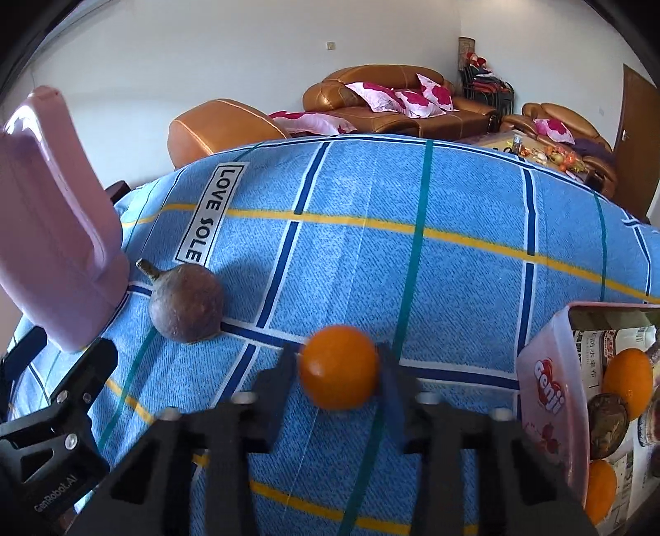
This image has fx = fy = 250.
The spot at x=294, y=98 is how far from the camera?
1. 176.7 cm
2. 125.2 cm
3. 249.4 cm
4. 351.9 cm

1

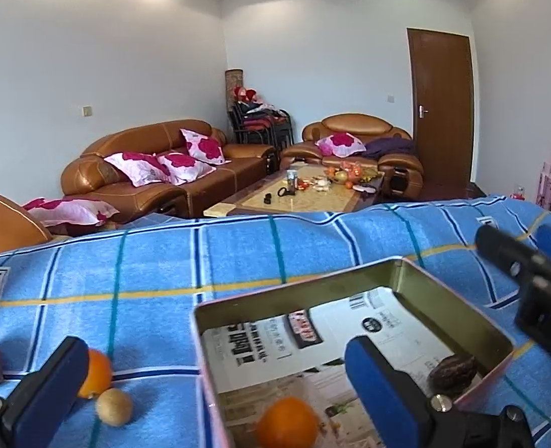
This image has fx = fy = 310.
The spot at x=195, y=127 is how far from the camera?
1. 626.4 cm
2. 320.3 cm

2

